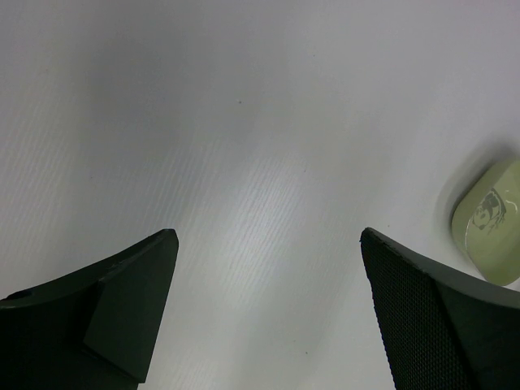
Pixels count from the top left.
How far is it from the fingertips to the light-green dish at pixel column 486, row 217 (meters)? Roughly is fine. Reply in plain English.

It's 0.37 metres.

